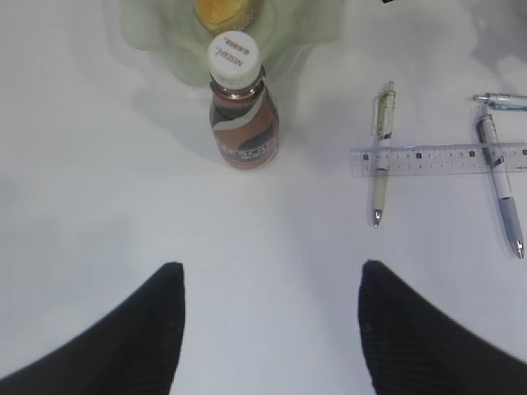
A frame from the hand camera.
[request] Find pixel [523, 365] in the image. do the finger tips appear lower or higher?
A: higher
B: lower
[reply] A: higher
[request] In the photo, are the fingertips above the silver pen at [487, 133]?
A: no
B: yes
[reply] A: no
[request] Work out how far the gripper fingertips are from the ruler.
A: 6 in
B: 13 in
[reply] B: 13 in
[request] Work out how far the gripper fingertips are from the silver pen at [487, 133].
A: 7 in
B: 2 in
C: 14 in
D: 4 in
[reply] C: 14 in
